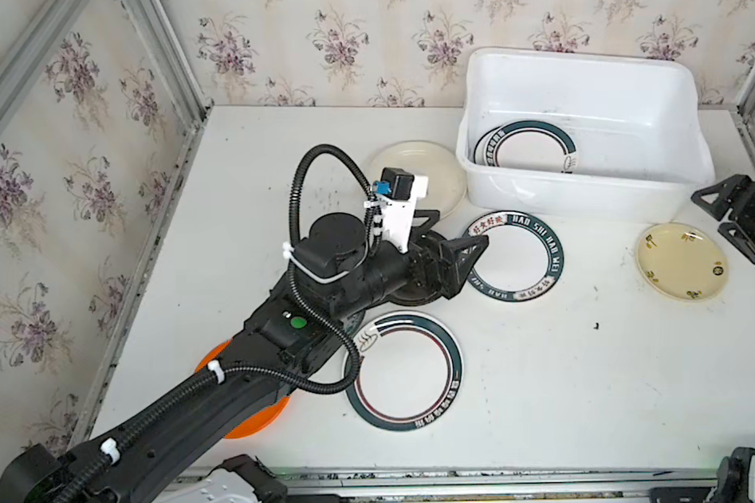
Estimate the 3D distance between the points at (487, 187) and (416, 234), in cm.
32.6
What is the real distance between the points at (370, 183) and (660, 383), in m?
0.556
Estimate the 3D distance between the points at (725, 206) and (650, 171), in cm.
37.3
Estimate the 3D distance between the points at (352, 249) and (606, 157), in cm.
72.1
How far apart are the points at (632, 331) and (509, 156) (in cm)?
39.8
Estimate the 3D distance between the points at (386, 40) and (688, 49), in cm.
62.1
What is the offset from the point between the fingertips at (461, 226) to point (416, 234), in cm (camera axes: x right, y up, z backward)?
-5.9, -1.3, -2.1
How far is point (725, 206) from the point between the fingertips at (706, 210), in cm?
8.8
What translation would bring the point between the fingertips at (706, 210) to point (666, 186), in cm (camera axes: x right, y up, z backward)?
-1.7, 3.0, -11.8
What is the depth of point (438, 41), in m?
1.183
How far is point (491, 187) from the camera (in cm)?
107.0
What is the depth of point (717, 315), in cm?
94.7
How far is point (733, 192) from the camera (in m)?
0.752
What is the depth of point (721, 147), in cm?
120.8
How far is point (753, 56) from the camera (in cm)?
120.9
